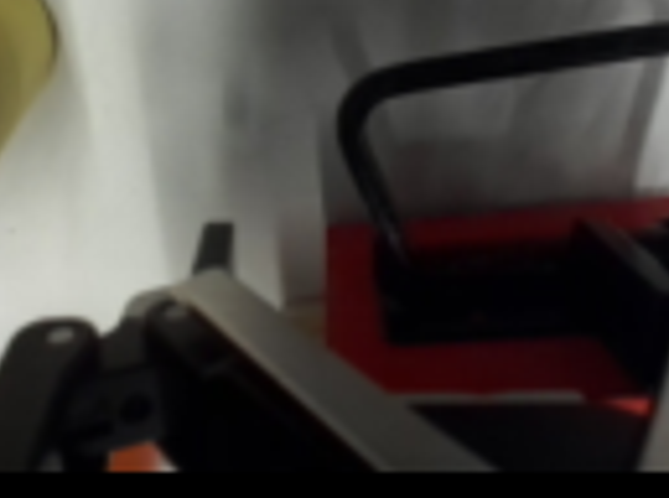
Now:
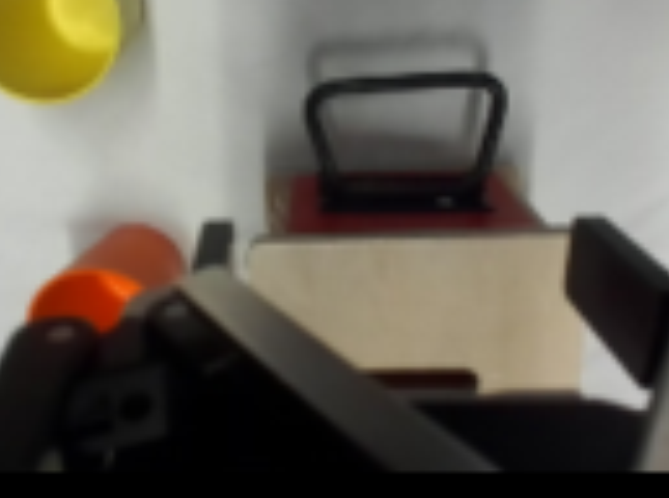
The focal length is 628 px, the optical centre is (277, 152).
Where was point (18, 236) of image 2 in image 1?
out of view
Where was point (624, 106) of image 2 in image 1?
out of view
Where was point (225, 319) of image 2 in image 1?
on the gripper
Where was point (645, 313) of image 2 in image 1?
on the gripper
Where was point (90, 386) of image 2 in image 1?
on the gripper
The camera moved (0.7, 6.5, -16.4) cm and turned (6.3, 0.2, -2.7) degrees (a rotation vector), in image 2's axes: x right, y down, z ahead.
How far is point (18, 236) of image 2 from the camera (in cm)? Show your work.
Match in image 1: out of view, so can't triangulate
Depth ≈ 41.8 cm
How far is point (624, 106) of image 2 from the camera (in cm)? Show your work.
Match in image 1: out of view, so can't triangulate
Depth ≈ 37.5 cm
